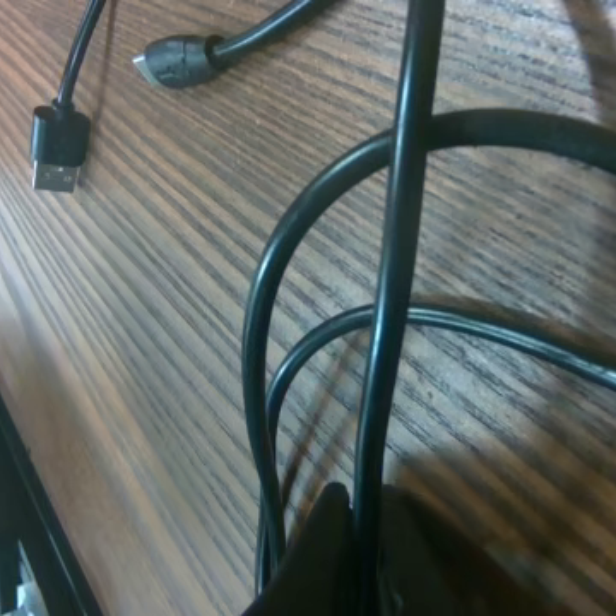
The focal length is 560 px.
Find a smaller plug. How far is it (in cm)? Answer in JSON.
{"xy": [177, 65], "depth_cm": 11.6}
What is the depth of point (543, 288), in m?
0.07
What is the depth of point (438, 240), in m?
0.08
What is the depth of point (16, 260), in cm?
26.1
